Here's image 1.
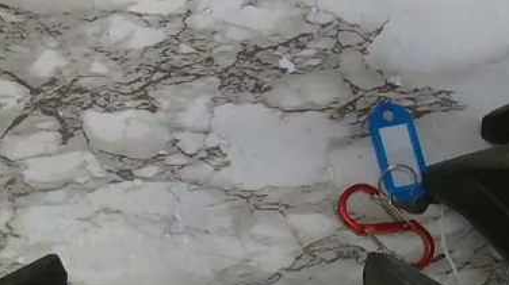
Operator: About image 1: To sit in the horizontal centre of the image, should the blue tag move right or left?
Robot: left
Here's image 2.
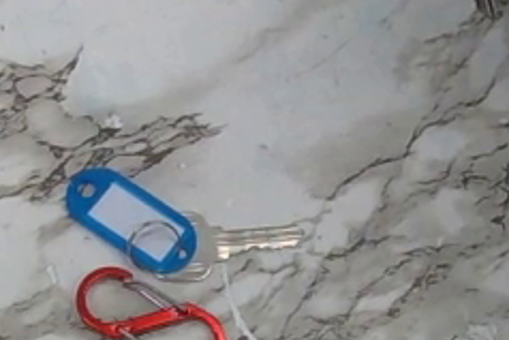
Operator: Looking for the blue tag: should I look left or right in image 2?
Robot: left
